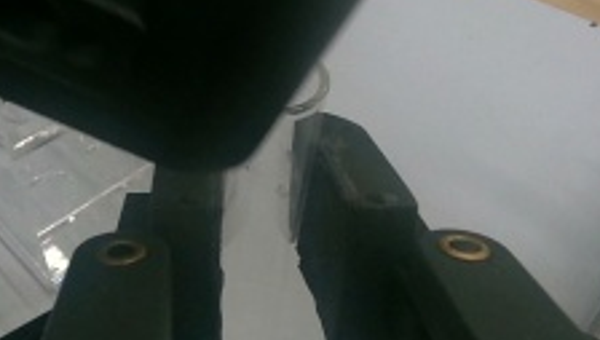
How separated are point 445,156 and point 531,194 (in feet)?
0.126

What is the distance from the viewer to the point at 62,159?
23.9cm

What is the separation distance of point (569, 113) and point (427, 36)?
85 mm

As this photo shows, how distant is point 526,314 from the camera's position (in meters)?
0.065

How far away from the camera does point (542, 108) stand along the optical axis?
31.1 cm

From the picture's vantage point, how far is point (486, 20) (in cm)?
36.5

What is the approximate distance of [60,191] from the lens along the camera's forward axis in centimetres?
22.7

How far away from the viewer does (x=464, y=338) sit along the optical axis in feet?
0.205

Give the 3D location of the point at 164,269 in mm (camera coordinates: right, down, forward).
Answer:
(-16, 12, 68)

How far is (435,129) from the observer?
288mm

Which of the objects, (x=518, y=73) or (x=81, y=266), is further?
(x=518, y=73)

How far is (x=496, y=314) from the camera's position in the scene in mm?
65

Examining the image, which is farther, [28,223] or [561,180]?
[561,180]

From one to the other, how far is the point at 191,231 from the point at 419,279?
29mm

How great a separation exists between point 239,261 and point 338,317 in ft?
0.060

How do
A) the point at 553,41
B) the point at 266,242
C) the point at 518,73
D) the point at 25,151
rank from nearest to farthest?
the point at 266,242
the point at 25,151
the point at 518,73
the point at 553,41

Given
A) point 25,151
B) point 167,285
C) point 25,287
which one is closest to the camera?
point 167,285

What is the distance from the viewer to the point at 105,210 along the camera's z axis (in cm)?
22.3

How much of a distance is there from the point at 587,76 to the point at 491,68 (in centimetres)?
5.2

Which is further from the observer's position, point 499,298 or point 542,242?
point 542,242

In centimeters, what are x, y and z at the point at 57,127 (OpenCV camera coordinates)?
(-11.1, -2.0, 25.3)

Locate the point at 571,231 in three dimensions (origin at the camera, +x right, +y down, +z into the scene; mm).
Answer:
(109, 25, 254)

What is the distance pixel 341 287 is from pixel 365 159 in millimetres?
20
